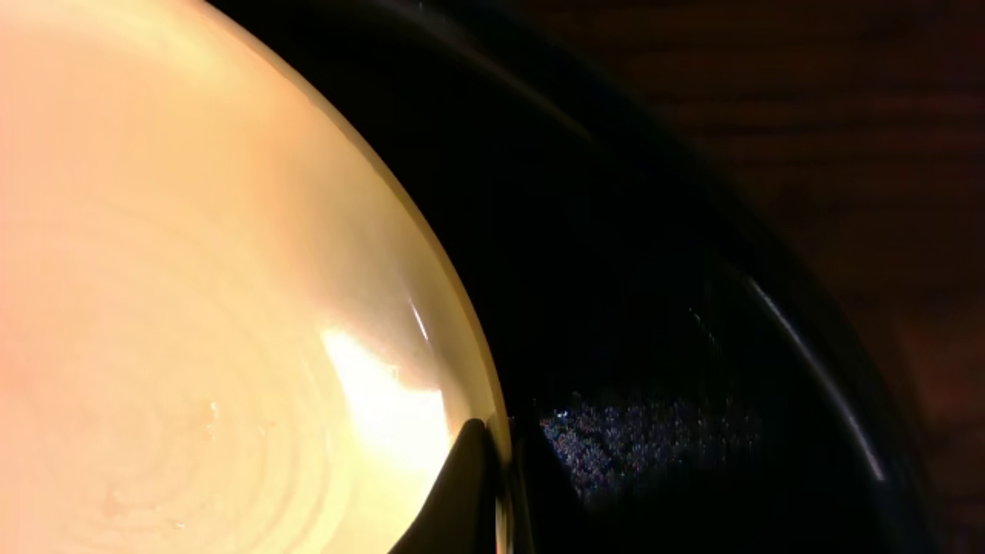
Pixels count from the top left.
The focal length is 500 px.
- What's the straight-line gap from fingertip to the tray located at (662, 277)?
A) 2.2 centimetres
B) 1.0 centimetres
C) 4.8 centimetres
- C
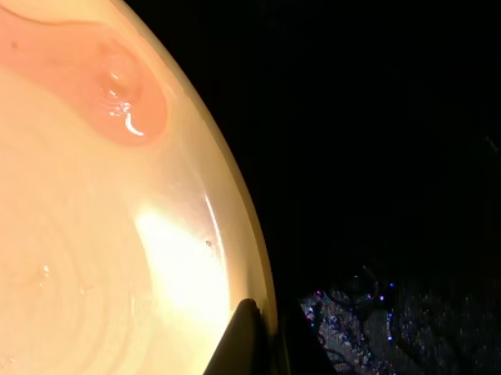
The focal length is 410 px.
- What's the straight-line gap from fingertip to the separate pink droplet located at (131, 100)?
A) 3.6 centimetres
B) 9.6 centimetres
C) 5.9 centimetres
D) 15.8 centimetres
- C
